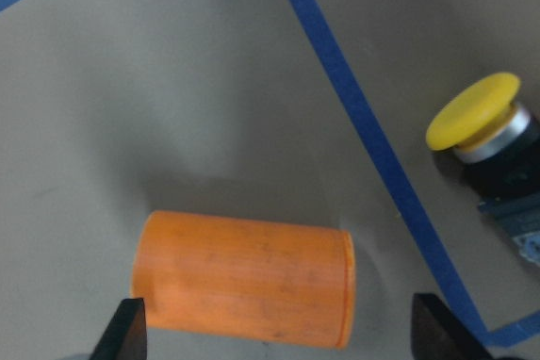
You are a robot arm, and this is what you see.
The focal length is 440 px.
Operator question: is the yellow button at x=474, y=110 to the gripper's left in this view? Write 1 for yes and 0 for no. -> 0
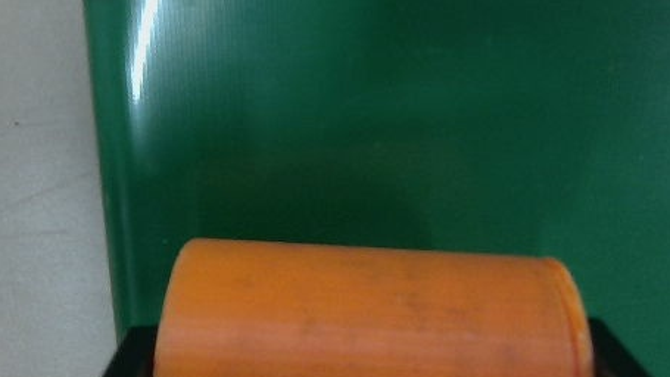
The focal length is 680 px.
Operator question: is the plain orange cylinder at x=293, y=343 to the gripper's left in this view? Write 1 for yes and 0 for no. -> 1
